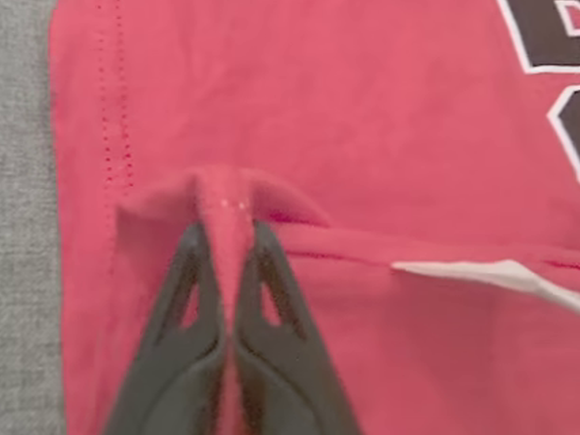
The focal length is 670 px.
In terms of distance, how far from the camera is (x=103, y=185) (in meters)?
0.141

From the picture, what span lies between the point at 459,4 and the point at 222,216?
144 millimetres

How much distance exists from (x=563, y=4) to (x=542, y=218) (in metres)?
0.083

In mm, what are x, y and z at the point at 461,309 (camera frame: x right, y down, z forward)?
(37, 20, 152)

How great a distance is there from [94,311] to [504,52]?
143mm

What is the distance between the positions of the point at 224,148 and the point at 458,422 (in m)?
0.079

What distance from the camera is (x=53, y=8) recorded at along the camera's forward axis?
6.35 inches

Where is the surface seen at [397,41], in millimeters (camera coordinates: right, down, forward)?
(31, -51, 193)

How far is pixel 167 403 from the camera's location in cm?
7.0

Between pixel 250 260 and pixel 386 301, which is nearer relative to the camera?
pixel 250 260

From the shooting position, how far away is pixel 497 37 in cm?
20.6

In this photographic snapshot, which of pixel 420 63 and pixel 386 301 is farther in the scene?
pixel 420 63

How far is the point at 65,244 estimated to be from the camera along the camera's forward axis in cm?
13.9

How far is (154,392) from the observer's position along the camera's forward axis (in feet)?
0.233

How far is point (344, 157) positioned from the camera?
6.71 inches

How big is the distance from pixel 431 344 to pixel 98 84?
0.093 meters

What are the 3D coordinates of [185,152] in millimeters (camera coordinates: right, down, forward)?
(-24, -15, 149)

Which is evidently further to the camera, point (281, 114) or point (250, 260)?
point (281, 114)

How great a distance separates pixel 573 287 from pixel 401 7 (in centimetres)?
9.3

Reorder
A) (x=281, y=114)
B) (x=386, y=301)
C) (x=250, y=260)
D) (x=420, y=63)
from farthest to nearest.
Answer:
(x=420, y=63) > (x=281, y=114) > (x=386, y=301) > (x=250, y=260)

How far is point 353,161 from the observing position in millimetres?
171

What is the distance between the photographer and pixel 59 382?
0.132 meters

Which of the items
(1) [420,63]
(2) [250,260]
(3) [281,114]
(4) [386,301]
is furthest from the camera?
(1) [420,63]
